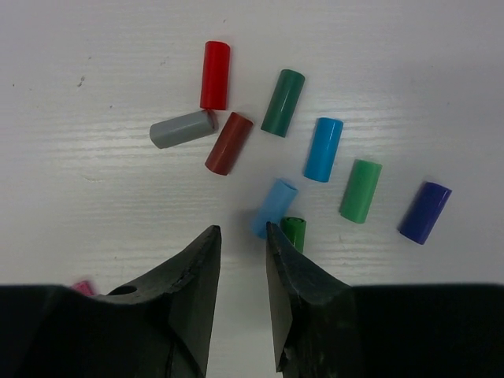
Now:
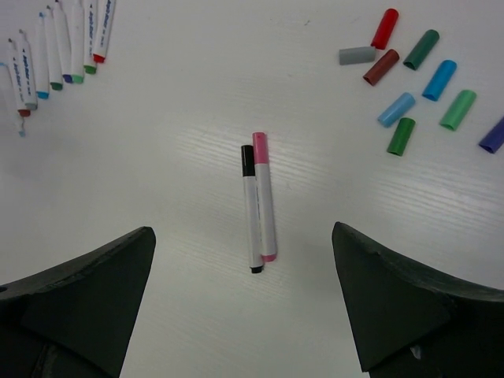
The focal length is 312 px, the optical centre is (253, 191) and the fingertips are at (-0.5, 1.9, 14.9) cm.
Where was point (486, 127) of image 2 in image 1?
[403, 203]
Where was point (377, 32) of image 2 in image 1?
[204, 85]
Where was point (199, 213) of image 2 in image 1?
out of view
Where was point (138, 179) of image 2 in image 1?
out of view
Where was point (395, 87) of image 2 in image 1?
[261, 171]
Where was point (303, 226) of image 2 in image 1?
out of view
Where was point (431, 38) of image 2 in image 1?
[293, 85]
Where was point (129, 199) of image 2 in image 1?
out of view
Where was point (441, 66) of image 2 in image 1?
[319, 127]
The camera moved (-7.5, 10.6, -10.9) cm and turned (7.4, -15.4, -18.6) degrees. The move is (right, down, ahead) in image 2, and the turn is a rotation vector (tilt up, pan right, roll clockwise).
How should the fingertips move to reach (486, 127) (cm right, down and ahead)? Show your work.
Match in image 1: (403, 203)
Lens distortion: small
Without the rotation = (403, 203) rotated by (-7.4, 15.4, 18.6) degrees = (507, 323)
Disparity in y = 323 - 127 = 196 px
Pixels from centre = 323 - 191 = 132 px
Depth = (focal length · move down - pixels from centre · move ahead) / disparity = (312 · 10.6 - 132 · (-10.9)) / 196 = (3307.2 - (-1438.8)) / 196 = 4746 / 196 = 24.2 cm
Right of the camera ≈ 18.3 cm
Down from the camera ≈ -5.0 cm
Offset = (right, down, depth) - fingertips = (18.3, -5.0, 24.2) - (-0.5, 1.9, 14.9) = (18.8, -6.9, 9.3) cm
Between the fingers? no
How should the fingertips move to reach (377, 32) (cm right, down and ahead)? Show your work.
Match in image 1: (204, 85)
Lens distortion: small
Without the rotation = (204, 85) rotated by (-7.4, 15.4, 18.6) degrees = (316, 131)
Disparity in y = 131 - 32 = 99 px
Pixels from centre = 131 - 191 = -60 px
Depth = (focal length · move down - pixels from centre · move ahead) / disparity = (312 · 10.6 - (-60) · (-10.9)) / 99 = (3307.2 - 654) / 99 = 2653.2 / 99 = 26.8 cm
Right of the camera = (x - centre x) · depth / focal length = (377 - 253) · 26.8 / 312 = 10.7 cm
Down from the camera = (y - centre y) · depth / focal length = (32 - 191) · 26.8 / 312 = -13.7 cm
Offset = (right, down, depth) - fingertips = (10.7, -13.7, 26.8) - (-0.5, 1.9, 14.9) = (11.2, -15.6, 11.9) cm
Between the fingers? no
